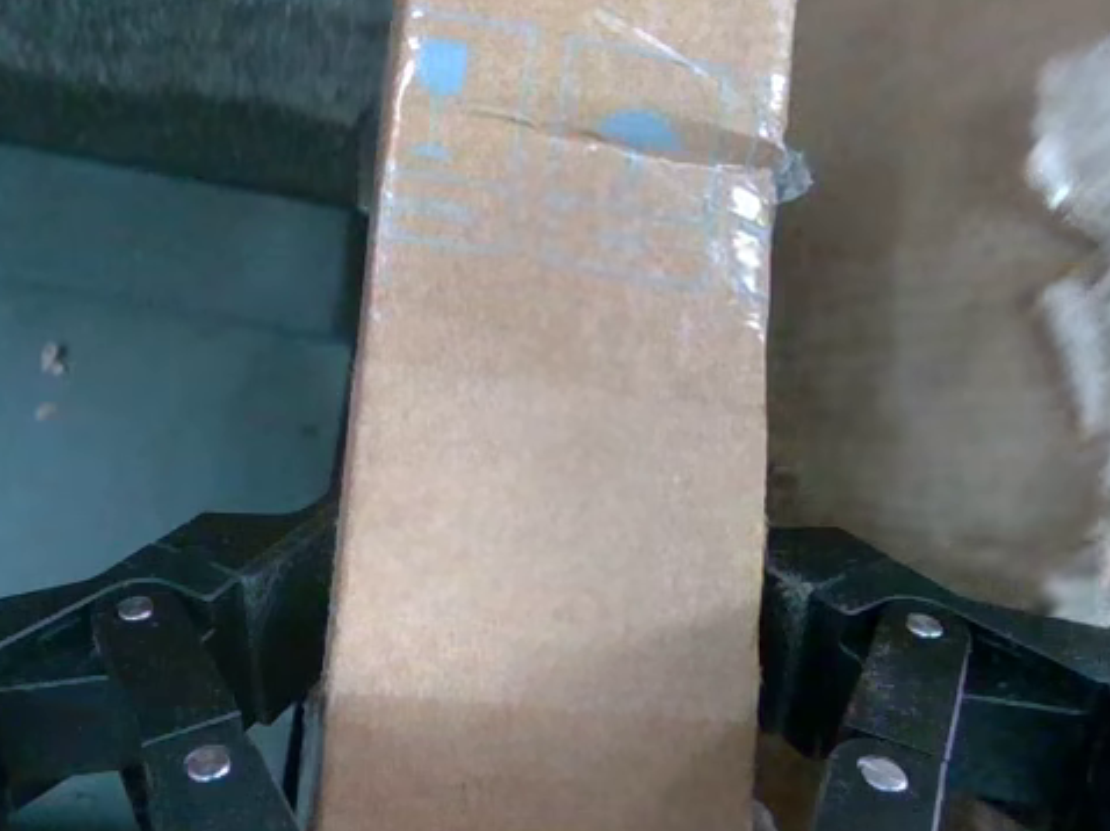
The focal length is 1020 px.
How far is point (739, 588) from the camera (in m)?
0.121
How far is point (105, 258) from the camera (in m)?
0.322
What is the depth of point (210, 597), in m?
0.112
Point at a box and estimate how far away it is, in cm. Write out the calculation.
Pixel: (539, 662)
Opposite edges: (355, 390), (765, 408)
Apparent span = sqrt((765 - 355)**2 + (408 - 390)**2) = 410 px
True span ~ 4.9 cm
Depth = focal length * true span / apparent span = 1020 * 4.9 / 410 = 12.2 cm
